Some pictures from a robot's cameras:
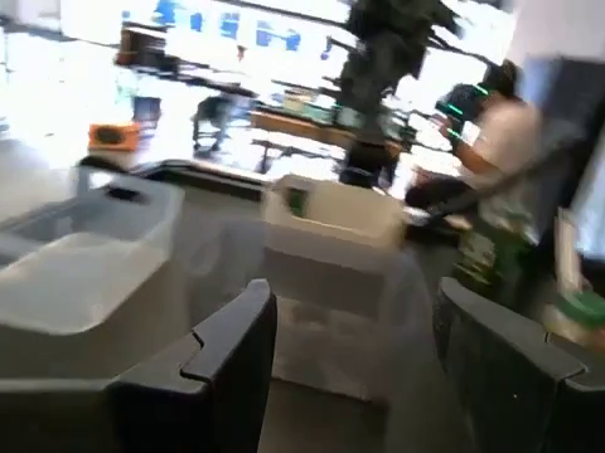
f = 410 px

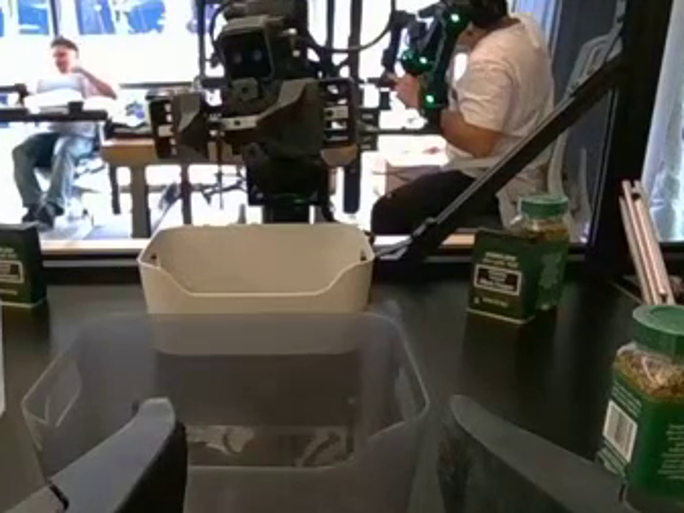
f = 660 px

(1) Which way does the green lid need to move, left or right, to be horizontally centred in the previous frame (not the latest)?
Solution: left
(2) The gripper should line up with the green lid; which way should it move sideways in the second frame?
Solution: right
